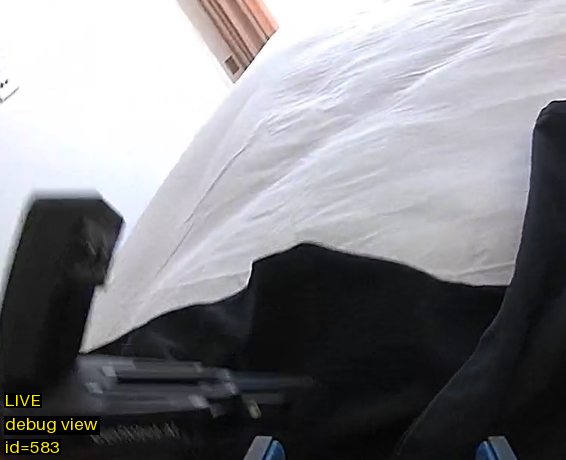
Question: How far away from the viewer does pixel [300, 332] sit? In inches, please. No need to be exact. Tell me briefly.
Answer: The range from the camera to pixel [300, 332] is 10 in.

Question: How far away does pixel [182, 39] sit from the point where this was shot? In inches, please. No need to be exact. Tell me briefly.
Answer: The photo places pixel [182, 39] at a depth of 84 in.

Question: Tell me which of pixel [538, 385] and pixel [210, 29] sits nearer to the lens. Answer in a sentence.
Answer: In the depth comparison of pixel [538, 385] and pixel [210, 29], the closer one is pixel [538, 385].

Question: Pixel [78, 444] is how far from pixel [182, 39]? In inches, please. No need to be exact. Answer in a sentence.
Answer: A straight line from pixel [182, 39] to pixel [78, 444] would be 88 in long.

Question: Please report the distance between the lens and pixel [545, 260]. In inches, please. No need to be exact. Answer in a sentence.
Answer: From the look of it, pixel [545, 260] is 8 in from the camera.

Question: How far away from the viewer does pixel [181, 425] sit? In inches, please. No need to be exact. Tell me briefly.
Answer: The distance between the lens and pixel [181, 425] is 7 in.

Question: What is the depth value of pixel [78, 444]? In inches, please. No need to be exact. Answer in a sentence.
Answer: From where the picture was taken, pixel [78, 444] is about 6 in away.

